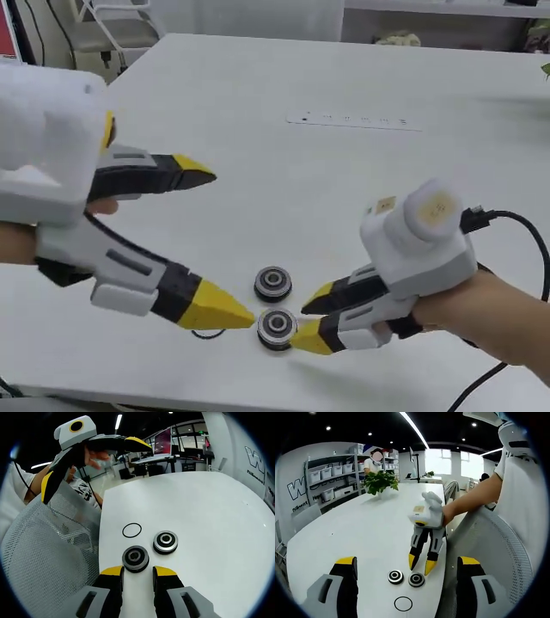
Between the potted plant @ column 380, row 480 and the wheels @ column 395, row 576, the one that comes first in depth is the wheels.
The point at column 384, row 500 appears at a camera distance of 0.885 meters.
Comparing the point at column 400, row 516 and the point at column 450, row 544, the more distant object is the point at column 400, row 516.
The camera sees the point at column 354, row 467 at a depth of 1.904 meters.
